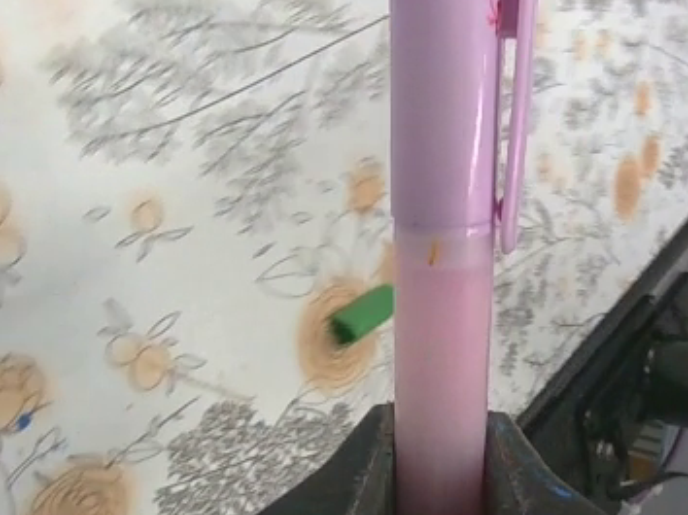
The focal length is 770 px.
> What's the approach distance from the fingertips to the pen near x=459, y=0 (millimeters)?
5 mm
